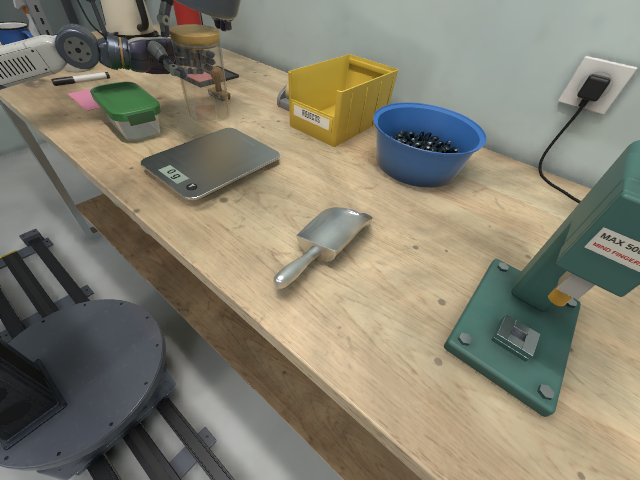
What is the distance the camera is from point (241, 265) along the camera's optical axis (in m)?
0.447

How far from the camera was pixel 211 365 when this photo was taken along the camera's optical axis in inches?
45.25

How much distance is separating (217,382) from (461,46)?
1.238 meters

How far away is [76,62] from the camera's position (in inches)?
23.89

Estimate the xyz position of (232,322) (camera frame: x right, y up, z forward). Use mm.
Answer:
(-299, -282, 1060)

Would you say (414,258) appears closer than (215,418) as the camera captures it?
Yes

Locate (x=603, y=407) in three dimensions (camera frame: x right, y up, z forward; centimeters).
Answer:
(31.6, -18.7, 34.6)

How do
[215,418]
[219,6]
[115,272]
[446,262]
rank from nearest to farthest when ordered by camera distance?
[219,6] → [446,262] → [215,418] → [115,272]

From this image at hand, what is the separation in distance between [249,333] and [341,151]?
675 mm

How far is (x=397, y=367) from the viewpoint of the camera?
1.180 ft

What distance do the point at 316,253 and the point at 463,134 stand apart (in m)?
0.454

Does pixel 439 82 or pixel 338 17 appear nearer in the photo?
pixel 439 82

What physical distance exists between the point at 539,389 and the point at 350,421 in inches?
26.18

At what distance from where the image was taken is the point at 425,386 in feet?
1.138

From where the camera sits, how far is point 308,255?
0.431 meters

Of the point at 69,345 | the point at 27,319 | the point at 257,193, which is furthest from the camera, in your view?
the point at 27,319

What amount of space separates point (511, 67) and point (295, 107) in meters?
0.473

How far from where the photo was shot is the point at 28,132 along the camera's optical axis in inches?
45.12

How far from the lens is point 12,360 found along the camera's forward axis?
0.707m

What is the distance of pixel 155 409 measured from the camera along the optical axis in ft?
3.392

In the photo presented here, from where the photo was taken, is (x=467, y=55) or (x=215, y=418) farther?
(x=215, y=418)

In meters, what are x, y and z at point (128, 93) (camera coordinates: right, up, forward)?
(-0.418, 0.320, 0.678)

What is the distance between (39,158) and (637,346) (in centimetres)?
177.0
